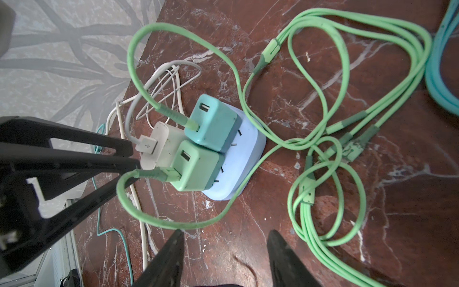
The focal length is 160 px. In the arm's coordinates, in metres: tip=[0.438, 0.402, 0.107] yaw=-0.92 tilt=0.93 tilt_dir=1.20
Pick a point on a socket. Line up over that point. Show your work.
Socket: at (243, 154)
Spot straight below the gripper: (272, 218)
Offset right in the image ≈ -0.015 m
Offset up in the image ≈ 0.059 m
Image right, in the arm's axes = (cos(yaw), sin(yaw)) = (cos(-0.92), sin(-0.92)) = (0.606, -0.796)
Image up, in the arm's axes = (-sin(yaw), cos(yaw)) = (0.796, 0.606)
Move = offset right × image right + offset up × image up = -0.015 × (0.606, -0.796) + 0.059 × (0.796, 0.606) = (0.038, 0.048) m
Target = tip + move = (0.438, 0.402) + (0.038, 0.048) = (0.476, 0.450) m
Length of the move = √(0.038² + 0.048²) = 0.061 m
Lined up before moving (within 0.02 m)? 0.061 ≥ 0.02, so no
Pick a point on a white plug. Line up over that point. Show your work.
White plug: at (166, 135)
Spot straight below the gripper: (272, 218)
Offset right in the image ≈ -0.059 m
Offset up in the image ≈ 0.070 m
Image right, in the arm's axes = (cos(yaw), sin(yaw)) = (cos(-0.92), sin(-0.92)) = (0.606, -0.796)
Image up, in the arm's axes = (-sin(yaw), cos(yaw)) = (0.796, 0.606)
Move = offset right × image right + offset up × image up = -0.059 × (0.606, -0.796) + 0.070 × (0.796, 0.606) = (0.020, 0.089) m
Target = tip + move = (0.438, 0.402) + (0.020, 0.089) = (0.458, 0.491) m
Length of the move = √(0.020² + 0.089²) = 0.091 m
Lined up before moving (within 0.02 m)? 0.091 ≥ 0.02, so no
